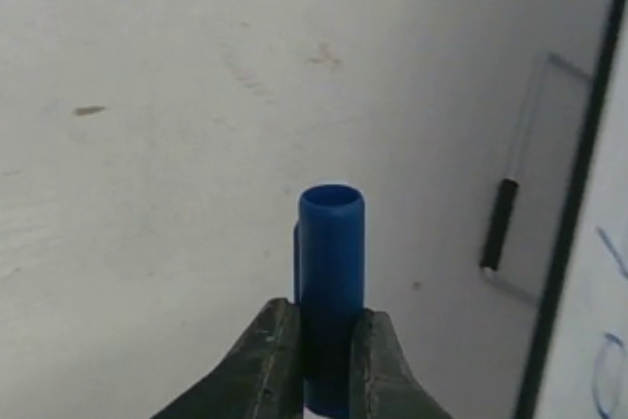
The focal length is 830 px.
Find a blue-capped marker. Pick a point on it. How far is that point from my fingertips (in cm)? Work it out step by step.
Where the fingertips would meet: pixel (329, 326), depth: about 14.9 cm
Blue-capped marker: pixel (331, 202), depth: about 13.8 cm
Ahead = object depth - fingertip depth = 13.8 - 14.9 = -1.1 cm
Right of the fingertips: about 0.1 cm
Down from the fingertips: about -2.2 cm
Total distance = sqrt(ahead^2 + right^2 + down^2) = sqrt((-1.1)^2 + 0.1^2 + (-2.2)^2) = 2.5 cm
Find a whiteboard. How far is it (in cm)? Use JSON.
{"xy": [625, 316], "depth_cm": 31.8}
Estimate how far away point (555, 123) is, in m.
0.504
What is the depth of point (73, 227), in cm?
36.0
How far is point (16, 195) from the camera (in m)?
0.350
